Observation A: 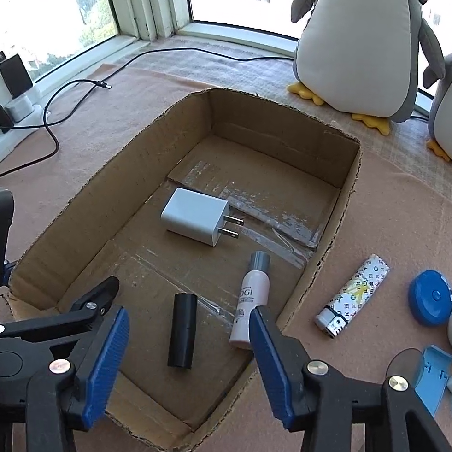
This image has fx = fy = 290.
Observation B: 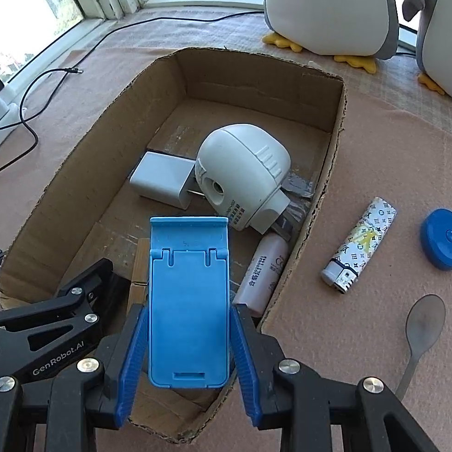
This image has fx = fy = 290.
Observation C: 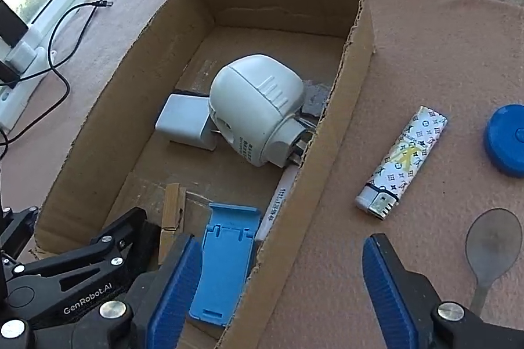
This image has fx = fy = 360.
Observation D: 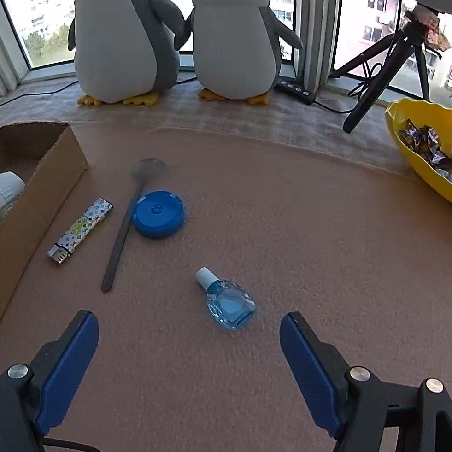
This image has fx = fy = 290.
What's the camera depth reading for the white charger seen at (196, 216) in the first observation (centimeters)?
22.2 cm
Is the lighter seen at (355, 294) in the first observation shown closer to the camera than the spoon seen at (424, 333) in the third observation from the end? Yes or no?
No
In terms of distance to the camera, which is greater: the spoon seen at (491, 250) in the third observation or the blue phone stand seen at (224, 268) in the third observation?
The blue phone stand
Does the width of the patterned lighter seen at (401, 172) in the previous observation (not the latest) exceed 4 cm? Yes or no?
No
